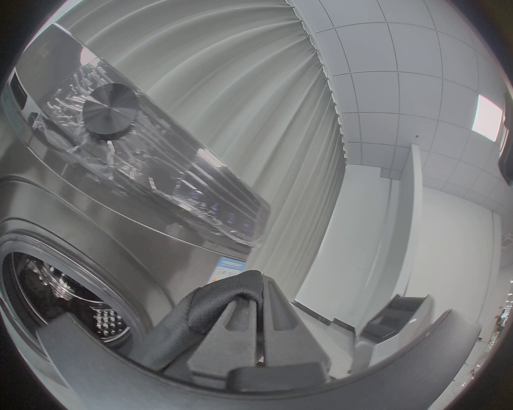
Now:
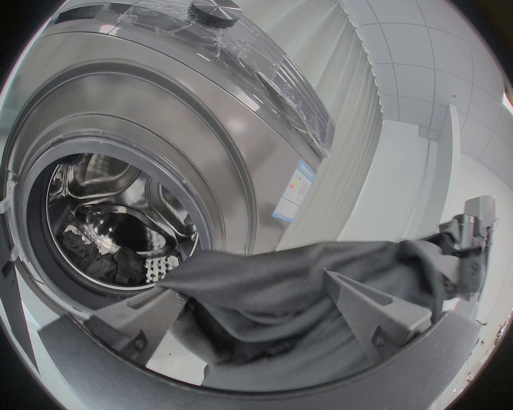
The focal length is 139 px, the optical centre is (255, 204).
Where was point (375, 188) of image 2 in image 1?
[339, 228]
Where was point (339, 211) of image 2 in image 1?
[304, 254]
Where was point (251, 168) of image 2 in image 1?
[162, 276]
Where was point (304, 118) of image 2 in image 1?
[219, 223]
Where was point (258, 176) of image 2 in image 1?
[172, 281]
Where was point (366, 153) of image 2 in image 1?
[329, 197]
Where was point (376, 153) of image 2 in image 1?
[340, 195]
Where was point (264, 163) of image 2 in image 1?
[176, 270]
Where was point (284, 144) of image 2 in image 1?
[198, 250]
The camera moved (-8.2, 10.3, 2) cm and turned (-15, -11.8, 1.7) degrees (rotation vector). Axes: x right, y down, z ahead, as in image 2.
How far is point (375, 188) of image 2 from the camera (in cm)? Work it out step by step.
Match in image 1: (339, 228)
Lens distortion: too large to triangulate
Estimated depth ≈ 181.1 cm
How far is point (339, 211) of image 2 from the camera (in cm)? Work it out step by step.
Match in image 1: (304, 254)
Lens distortion: too large to triangulate
Estimated depth ≈ 163.5 cm
